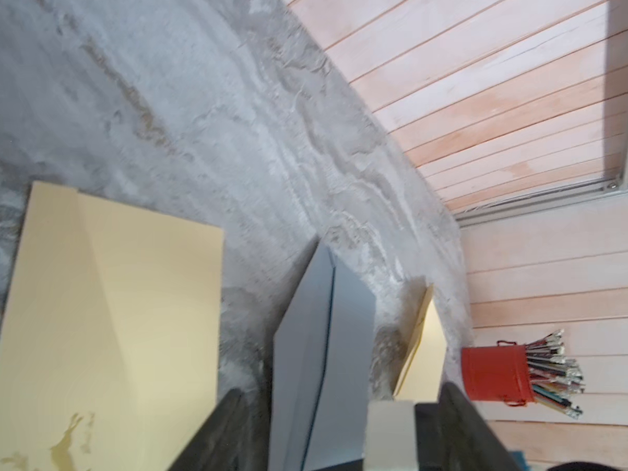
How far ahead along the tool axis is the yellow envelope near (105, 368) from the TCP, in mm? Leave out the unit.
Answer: 54
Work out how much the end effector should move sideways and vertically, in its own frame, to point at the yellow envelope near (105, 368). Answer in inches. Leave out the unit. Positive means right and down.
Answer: (-4.5, 2.2)
